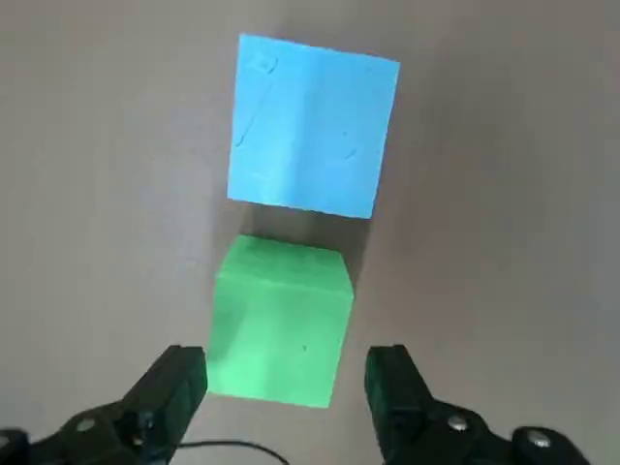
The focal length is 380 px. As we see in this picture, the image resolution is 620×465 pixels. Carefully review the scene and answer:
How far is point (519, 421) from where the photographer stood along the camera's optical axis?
25.6cm

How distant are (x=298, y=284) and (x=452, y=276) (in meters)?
0.108

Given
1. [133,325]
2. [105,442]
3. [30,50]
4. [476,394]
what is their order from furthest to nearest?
1. [476,394]
2. [133,325]
3. [30,50]
4. [105,442]

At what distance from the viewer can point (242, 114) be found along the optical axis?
0.462ft

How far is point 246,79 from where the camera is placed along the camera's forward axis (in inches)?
5.41

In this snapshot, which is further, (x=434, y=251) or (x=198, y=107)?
(x=434, y=251)

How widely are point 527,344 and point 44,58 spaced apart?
318 millimetres

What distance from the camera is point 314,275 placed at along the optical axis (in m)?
0.178

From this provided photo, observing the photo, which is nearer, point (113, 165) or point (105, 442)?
point (105, 442)

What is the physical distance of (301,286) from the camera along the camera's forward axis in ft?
0.538

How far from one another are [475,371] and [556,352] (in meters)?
0.054

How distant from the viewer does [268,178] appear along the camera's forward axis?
0.483 ft

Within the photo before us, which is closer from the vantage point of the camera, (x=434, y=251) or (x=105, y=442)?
(x=105, y=442)

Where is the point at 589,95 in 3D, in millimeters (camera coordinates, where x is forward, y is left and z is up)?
(199, -148, 76)

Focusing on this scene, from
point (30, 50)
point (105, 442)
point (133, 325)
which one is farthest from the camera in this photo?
point (133, 325)

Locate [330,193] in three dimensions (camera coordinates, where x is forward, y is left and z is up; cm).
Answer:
(15.0, -0.7, 1.7)

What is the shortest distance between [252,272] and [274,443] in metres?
0.150

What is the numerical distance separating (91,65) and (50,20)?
0.025 meters

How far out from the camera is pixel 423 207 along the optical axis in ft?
0.696

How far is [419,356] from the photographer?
0.239 metres

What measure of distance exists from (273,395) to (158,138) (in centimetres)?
14.3

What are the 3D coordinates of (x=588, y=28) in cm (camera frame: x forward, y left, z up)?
(19.0, -14.0, 10.6)

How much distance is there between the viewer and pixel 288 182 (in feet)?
0.486
